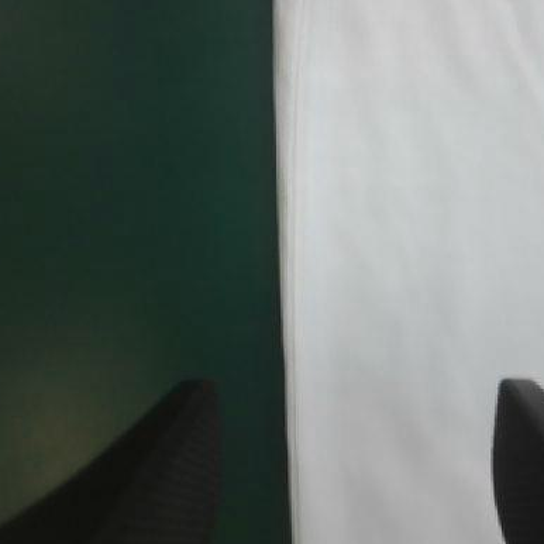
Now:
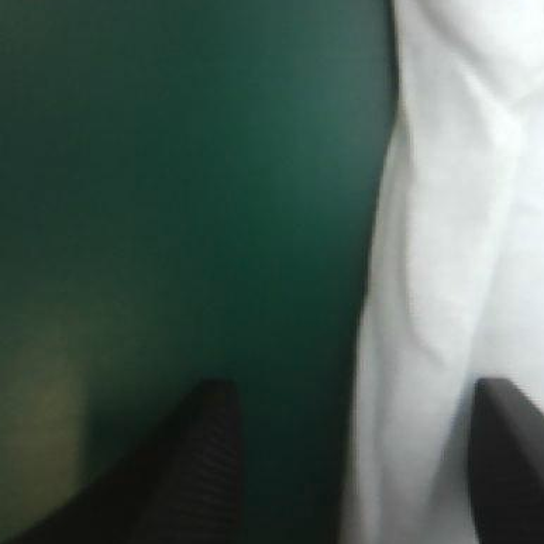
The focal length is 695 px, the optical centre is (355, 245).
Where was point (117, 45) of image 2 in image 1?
out of view
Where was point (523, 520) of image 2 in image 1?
on the gripper
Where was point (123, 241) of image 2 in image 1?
out of view
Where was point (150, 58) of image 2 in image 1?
out of view
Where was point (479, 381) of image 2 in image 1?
on the gripper
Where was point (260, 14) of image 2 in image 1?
out of view
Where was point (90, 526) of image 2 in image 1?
on the gripper
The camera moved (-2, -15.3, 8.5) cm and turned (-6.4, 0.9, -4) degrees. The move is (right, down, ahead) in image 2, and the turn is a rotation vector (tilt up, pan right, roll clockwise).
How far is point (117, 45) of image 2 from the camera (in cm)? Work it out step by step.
Match in image 1: out of view, so can't triangulate
Estimated depth ≈ 12.9 cm
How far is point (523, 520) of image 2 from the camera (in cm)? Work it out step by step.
Match in image 1: it moves with the camera, so can't triangulate
Estimated depth ≈ 9.0 cm
